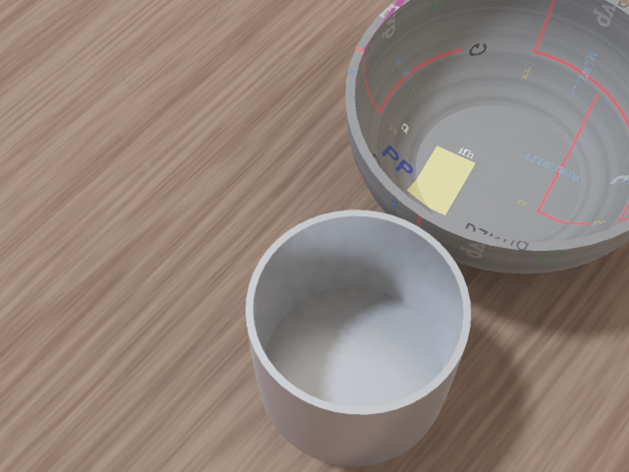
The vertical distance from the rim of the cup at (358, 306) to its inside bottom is 4 cm.
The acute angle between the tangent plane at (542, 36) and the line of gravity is 25°.
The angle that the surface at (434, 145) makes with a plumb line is 90°.
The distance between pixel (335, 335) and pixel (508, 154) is 8 cm.
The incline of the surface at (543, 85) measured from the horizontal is 44°.
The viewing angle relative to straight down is 30°.
